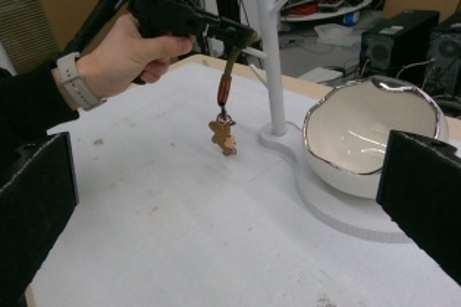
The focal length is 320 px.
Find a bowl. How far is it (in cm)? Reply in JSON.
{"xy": [375, 105], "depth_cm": 35.2}
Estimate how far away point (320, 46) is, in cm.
265.5
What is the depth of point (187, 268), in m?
0.33
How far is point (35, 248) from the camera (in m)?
0.07
